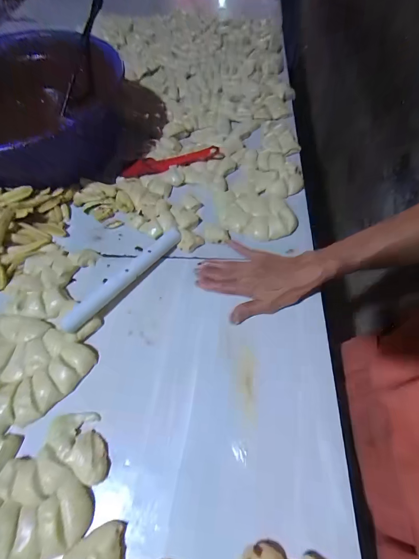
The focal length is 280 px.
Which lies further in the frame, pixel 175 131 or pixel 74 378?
pixel 175 131

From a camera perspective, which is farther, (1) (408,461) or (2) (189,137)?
(2) (189,137)

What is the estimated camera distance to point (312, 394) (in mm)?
415

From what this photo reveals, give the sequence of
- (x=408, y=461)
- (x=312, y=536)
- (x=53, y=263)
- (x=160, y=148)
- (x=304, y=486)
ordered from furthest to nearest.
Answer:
(x=160, y=148), (x=53, y=263), (x=304, y=486), (x=312, y=536), (x=408, y=461)

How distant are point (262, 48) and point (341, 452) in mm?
1128

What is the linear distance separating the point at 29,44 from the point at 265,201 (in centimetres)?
63.9

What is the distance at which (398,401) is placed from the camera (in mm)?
296

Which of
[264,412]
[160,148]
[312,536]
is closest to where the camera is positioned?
[312,536]

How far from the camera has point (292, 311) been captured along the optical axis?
1.434 ft

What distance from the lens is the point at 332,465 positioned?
364mm

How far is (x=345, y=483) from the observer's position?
1.137ft

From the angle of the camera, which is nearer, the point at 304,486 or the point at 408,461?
the point at 408,461

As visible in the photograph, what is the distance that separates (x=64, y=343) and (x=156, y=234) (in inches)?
8.84

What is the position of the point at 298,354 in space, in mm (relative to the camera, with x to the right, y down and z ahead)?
(140, 118, 436)

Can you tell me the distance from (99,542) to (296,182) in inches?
23.55

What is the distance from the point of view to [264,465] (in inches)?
14.83

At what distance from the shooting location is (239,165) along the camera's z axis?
56.8 centimetres

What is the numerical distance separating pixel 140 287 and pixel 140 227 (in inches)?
4.78

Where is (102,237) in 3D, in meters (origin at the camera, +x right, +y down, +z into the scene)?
(-0.196, -0.077, 0.508)

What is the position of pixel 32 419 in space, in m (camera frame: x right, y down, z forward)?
(-0.225, 0.179, 0.353)

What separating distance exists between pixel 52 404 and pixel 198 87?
0.796m

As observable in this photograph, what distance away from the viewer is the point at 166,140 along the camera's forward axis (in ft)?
2.012

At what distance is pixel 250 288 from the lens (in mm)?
411
